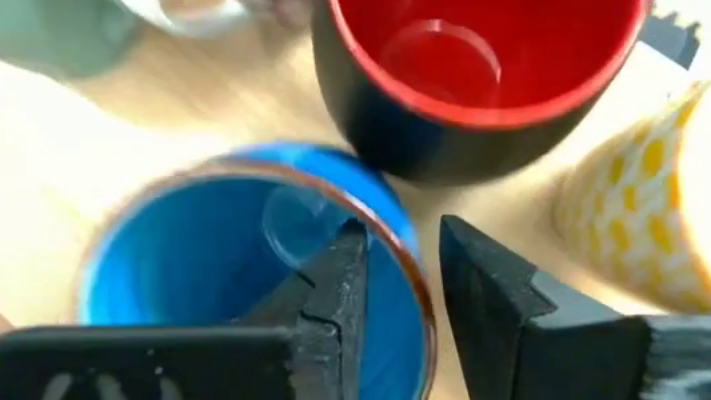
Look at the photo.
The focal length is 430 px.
To protect a centred gripper from the dotted mug at (664,212), on which side should a bumper pad go, left or right?
right

Which way must the camera pan, right or left, for the dotted mug at (664,212) to leave the frame without ever passing the middle?
left

